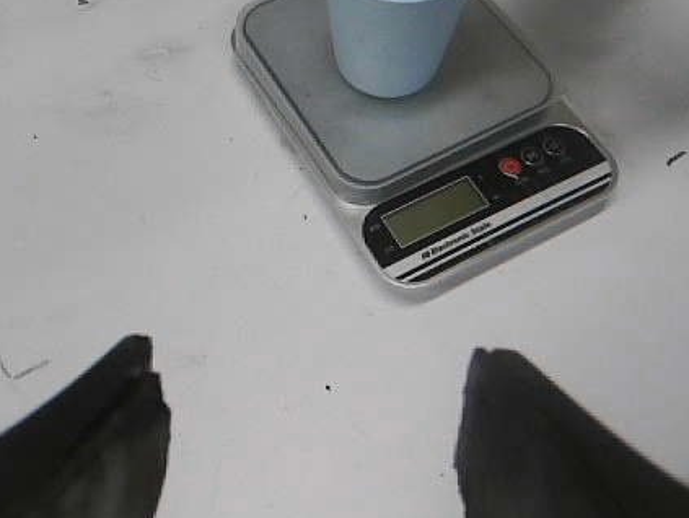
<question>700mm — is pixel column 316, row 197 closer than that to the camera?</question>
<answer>yep</answer>
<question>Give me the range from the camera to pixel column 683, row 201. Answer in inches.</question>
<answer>Around 17.5in.</answer>
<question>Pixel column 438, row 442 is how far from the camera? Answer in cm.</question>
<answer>Roughly 37.6cm.</answer>
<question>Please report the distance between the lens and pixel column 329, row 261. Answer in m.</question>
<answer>Close to 0.418m.</answer>
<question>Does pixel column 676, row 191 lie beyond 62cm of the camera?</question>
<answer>nope</answer>
